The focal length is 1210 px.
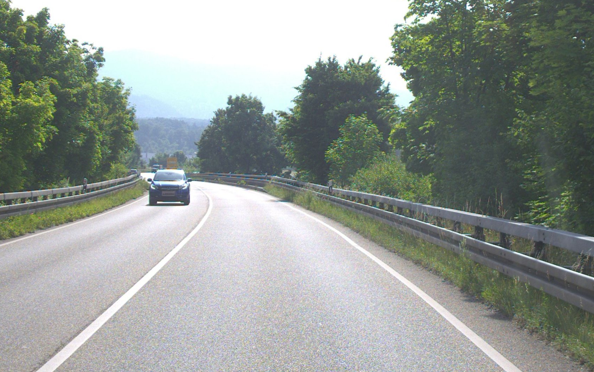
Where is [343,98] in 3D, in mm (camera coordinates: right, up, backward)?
(2545, 4808, -66784)

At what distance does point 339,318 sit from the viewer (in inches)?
526

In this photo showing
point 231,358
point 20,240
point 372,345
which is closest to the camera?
point 231,358

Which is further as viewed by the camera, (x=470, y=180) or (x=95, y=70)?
(x=95, y=70)

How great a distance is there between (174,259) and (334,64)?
46985 millimetres

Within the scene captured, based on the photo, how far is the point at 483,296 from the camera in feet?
48.5

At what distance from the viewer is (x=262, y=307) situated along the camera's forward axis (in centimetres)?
1444

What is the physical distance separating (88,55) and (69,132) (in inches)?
176

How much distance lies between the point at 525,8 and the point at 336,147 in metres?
42.5

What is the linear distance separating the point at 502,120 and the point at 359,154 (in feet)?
99.3

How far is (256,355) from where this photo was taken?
421 inches

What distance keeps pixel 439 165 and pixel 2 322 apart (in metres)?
23.3

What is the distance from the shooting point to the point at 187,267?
2019 cm

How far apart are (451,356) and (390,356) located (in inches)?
21.3

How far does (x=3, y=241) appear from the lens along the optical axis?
2552 cm

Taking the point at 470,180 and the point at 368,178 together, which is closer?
the point at 470,180

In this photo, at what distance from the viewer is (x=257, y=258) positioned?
2262 cm

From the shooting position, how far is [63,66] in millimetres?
50131

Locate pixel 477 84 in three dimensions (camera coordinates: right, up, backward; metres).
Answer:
(4.17, 2.34, -27.86)

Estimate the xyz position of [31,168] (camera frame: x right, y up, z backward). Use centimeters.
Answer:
(-900, 60, -4100)

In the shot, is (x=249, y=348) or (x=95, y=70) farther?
(x=95, y=70)

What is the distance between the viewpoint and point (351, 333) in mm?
12216

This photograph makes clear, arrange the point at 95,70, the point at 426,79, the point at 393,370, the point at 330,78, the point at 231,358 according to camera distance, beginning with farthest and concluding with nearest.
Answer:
the point at 330,78 > the point at 95,70 > the point at 426,79 > the point at 231,358 > the point at 393,370
